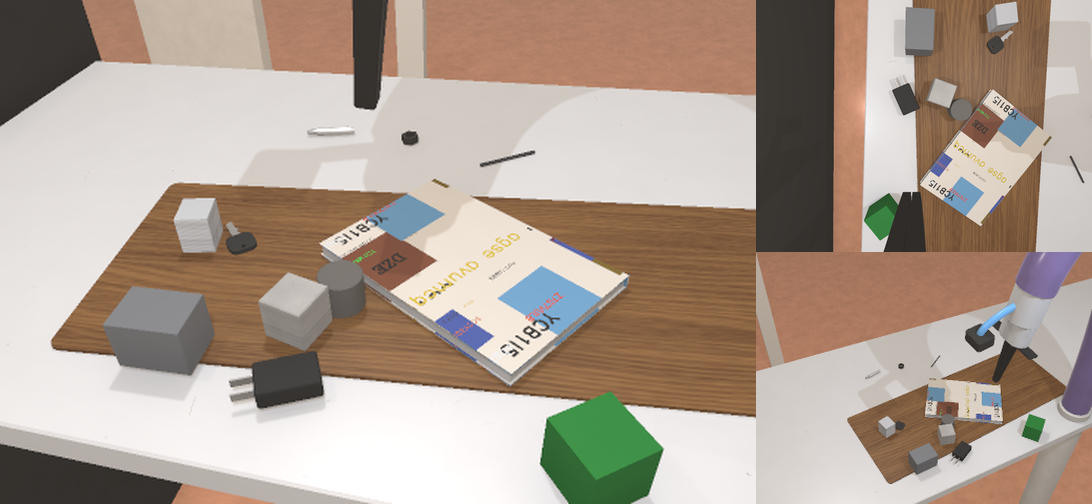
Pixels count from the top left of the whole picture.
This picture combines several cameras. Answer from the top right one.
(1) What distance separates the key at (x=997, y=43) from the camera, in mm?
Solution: around 331 mm
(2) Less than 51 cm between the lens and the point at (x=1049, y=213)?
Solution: yep
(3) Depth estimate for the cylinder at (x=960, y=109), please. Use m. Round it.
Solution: around 0.32 m
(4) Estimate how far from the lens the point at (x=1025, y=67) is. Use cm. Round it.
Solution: around 34 cm
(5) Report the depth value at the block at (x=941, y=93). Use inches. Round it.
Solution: around 12 in
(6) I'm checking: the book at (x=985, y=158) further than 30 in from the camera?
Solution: nope
